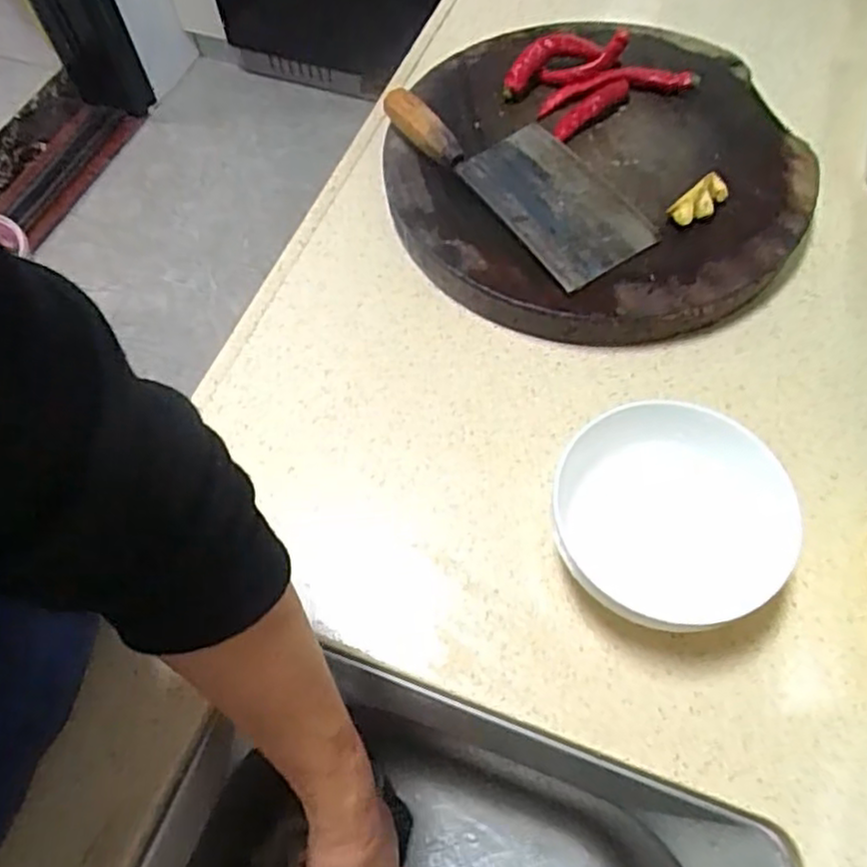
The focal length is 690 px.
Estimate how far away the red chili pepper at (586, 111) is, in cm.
63.0
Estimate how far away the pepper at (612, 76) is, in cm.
64.5
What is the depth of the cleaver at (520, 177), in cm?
59.5
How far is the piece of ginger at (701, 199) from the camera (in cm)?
57.0
